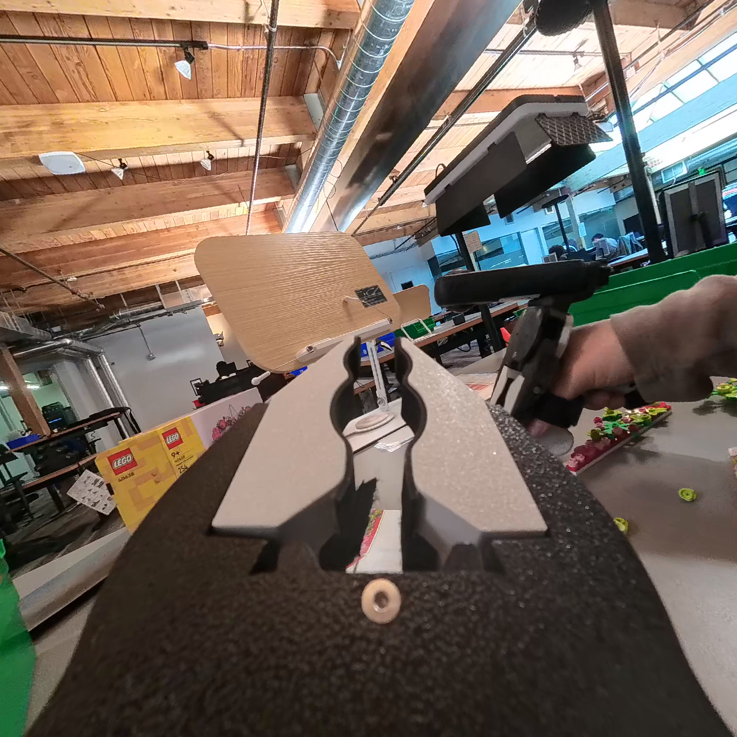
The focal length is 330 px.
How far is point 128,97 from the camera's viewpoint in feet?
9.33

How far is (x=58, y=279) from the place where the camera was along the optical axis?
4.57 m

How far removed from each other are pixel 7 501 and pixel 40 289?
3.60 m

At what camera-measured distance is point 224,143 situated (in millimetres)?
3180

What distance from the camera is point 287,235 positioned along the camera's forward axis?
0.59m

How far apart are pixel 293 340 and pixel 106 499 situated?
4281 millimetres

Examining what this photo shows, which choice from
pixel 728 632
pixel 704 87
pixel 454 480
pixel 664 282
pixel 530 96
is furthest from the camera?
pixel 704 87

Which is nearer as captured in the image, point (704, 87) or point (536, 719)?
point (536, 719)

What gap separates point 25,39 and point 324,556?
3.52 metres

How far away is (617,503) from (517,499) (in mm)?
209

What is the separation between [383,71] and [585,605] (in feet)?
12.08

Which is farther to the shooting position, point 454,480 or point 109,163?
point 109,163

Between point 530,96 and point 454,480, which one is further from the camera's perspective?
point 530,96

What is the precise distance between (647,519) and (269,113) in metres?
4.23

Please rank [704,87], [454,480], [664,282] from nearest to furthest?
1. [454,480]
2. [664,282]
3. [704,87]

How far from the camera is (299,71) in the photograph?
3.17m

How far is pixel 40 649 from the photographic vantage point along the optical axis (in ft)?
0.96

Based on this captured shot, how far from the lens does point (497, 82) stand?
4303mm

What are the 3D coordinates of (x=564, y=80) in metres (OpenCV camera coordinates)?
(2.922, -4.224, 4.828)

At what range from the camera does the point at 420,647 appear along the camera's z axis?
4.4cm

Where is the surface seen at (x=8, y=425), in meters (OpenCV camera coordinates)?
(-5.394, 0.880, 5.119)

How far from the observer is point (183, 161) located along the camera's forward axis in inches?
150.11

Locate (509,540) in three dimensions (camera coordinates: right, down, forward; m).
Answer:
(0.027, 0.033, 0.061)
